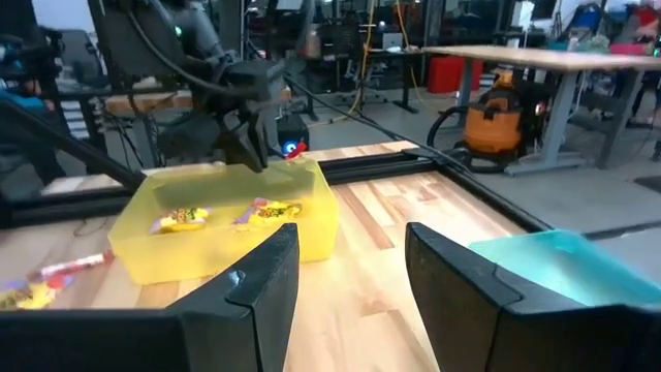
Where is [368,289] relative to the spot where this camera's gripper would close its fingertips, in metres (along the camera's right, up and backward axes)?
(0.033, -0.096, -0.257)

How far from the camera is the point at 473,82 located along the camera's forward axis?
3.44 m

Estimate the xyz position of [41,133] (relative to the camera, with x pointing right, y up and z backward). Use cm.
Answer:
(-39.8, 7.0, -46.2)

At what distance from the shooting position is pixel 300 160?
0.55m

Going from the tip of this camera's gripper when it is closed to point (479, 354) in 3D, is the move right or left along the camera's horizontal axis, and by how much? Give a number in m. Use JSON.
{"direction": "right", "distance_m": 0.020}

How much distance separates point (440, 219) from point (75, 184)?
66.5 cm

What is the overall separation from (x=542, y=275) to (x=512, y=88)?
3236mm

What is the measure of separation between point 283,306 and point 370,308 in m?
0.29

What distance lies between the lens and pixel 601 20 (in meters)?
2.80

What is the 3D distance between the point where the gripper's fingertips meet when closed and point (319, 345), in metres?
0.23

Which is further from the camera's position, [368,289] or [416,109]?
[416,109]

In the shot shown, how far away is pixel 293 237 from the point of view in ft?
0.31

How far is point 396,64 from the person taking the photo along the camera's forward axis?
466.4 cm

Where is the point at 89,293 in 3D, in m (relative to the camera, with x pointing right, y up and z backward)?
(-0.265, -0.122, -0.370)

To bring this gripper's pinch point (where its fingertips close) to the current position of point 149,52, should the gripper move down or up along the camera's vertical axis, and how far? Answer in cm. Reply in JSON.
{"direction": "up", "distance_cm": 13.1}

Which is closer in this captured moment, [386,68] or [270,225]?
[270,225]

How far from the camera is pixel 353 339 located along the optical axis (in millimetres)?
308

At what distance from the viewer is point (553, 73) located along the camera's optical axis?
2.93 meters

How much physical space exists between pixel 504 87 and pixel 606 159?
1020 millimetres

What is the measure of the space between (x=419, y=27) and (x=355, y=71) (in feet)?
3.53

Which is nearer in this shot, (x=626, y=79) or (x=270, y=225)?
(x=270, y=225)

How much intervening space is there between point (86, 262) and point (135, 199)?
0.10m

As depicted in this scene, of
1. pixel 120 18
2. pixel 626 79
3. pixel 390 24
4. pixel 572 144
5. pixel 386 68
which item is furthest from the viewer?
pixel 386 68

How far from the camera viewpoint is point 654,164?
2.77 meters

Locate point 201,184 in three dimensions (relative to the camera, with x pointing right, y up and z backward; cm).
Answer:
(-19.7, -0.1, -52.5)

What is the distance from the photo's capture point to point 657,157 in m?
2.90

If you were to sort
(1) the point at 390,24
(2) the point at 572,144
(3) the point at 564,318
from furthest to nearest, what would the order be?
(1) the point at 390,24
(2) the point at 572,144
(3) the point at 564,318
